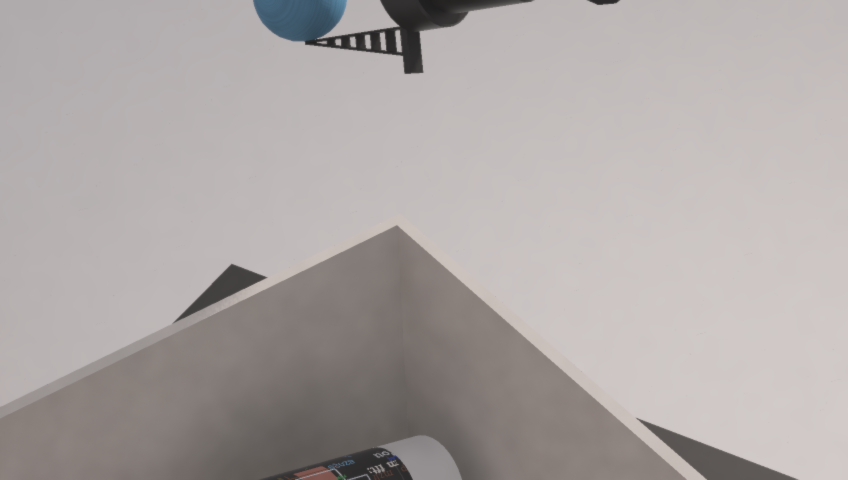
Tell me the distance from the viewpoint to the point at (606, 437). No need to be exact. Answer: 3 ft
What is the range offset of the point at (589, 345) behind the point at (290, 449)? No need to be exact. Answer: 4 ft
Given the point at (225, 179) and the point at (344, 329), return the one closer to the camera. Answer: The point at (344, 329)
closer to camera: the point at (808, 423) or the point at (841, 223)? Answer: The point at (808, 423)
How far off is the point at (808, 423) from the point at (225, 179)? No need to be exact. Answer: 4 ft
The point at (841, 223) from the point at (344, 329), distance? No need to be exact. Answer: 6 ft
